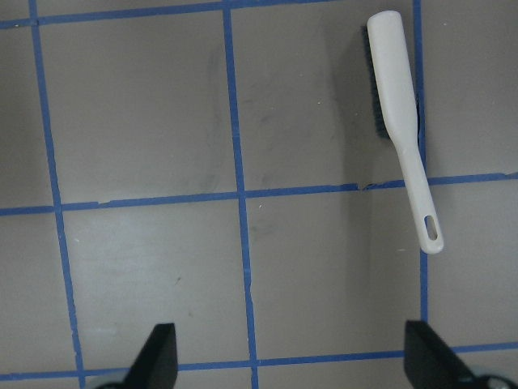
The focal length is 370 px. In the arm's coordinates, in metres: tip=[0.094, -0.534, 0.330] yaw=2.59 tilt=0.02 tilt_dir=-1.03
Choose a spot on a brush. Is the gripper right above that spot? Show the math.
Brush: pixel (401, 106)
Going straight down, the gripper lands at: (275, 217)
Offset right in the image ≈ 0.144 m
Offset up in the image ≈ 0.133 m
Image right, in the arm's axes = (cos(yaw), sin(yaw)) = (cos(2.59), sin(2.59)) = (-0.852, 0.524)
Image up, in the arm's axes = (-sin(yaw), cos(yaw)) = (-0.524, -0.852)
Move = offset right × image right + offset up × image up = 0.144 × (-0.852, 0.524) + 0.133 × (-0.524, -0.852) = (-0.192, -0.038) m
Target = tip + move = (0.094, -0.534) + (-0.192, -0.038) = (-0.098, -0.572) m
Length of the move = √((-0.192)² + (-0.038)²) = 0.196 m
Lined up (within 0.02 m)? 0.196 ≥ 0.02, so no
